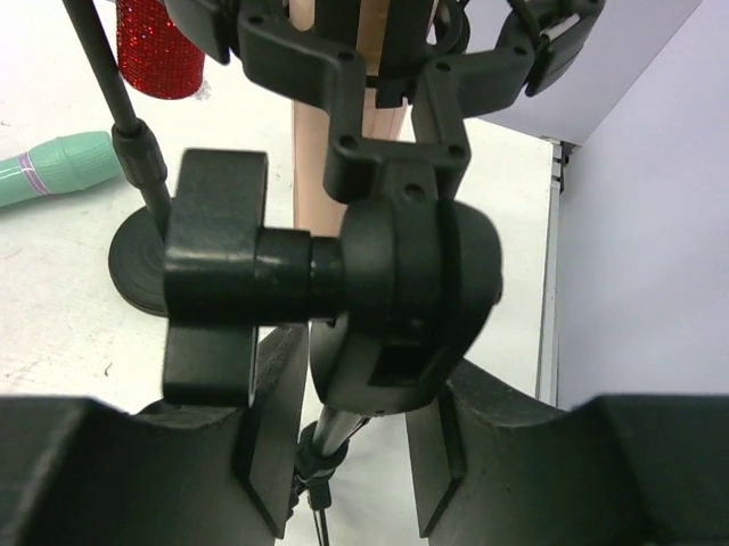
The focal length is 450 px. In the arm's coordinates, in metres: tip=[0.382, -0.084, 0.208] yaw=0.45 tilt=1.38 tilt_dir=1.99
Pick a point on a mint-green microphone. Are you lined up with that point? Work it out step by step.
Mint-green microphone: pixel (76, 162)
Spot straight below the gripper: (311, 433)
Gap right in the image ≈ -0.206 m
Gap up in the image ≈ 0.198 m
Image right, in the arm's axes = (cos(yaw), sin(yaw)) = (cos(0.45), sin(0.45)) = (0.900, 0.435)
Image up, in the arm's axes = (-sin(yaw), cos(yaw)) = (-0.435, 0.900)
Move = gap right * image right + gap up * image up = -0.206 * (0.900, 0.435) + 0.198 * (-0.435, 0.900) = (-0.272, 0.089) m
Goal = tip + move = (0.382, -0.084) + (-0.272, 0.089) = (0.110, 0.005) m
Length of the move = sqrt((-0.272)^2 + 0.089^2) = 0.286 m
Lined up (within 0.02 m)? 0.286 >= 0.02, so no
